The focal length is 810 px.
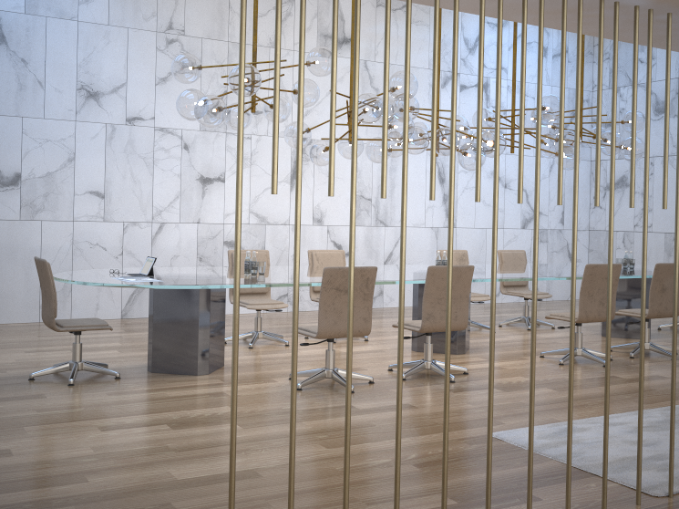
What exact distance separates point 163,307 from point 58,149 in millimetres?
3972

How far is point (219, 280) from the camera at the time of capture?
22.1 feet

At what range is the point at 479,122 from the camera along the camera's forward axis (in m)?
3.44

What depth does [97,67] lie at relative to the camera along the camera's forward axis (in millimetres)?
10150

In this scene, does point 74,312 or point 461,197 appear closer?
point 74,312

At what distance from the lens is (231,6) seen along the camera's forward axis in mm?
10984

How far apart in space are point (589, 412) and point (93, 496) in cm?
360

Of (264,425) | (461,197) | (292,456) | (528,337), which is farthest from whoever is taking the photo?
(461,197)

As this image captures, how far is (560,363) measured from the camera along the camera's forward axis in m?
7.89

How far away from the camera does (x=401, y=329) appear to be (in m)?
3.29

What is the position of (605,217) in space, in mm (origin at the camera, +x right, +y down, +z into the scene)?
(4697, -653, 14222)

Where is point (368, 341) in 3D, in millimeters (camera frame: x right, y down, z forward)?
(326, 970, 9084)

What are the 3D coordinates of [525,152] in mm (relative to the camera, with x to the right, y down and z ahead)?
(3175, -1736, 13719)

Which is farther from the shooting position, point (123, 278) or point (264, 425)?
point (123, 278)

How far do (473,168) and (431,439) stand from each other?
11.4ft

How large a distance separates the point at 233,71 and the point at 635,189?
9103 millimetres

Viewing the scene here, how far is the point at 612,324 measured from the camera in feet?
32.2

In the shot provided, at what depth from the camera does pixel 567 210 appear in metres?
14.3

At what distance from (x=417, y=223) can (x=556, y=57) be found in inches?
161

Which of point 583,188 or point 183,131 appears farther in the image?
point 583,188

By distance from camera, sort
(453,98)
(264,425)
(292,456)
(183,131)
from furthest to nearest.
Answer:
(183,131) > (264,425) > (453,98) > (292,456)

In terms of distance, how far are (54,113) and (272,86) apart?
9.83ft

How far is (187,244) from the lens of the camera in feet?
35.6
